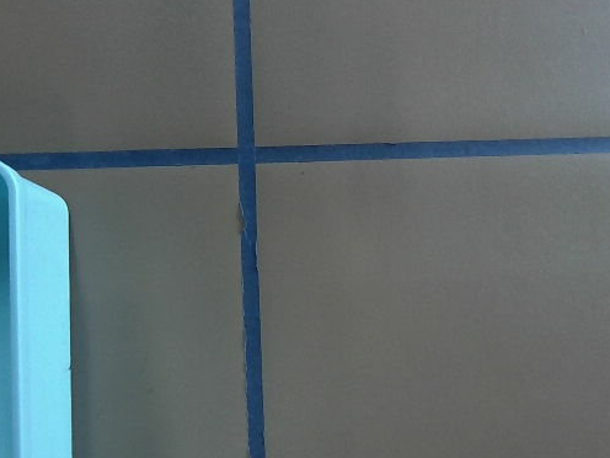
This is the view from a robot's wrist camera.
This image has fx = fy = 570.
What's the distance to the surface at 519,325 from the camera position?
37.0cm
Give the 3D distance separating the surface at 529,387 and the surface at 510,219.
10.9cm
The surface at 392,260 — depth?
35.9cm
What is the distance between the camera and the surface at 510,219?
36.8cm
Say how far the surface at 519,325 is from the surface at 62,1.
34.7cm
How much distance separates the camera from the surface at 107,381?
34.0cm
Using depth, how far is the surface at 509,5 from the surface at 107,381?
34.4cm
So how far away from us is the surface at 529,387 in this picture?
37.1cm
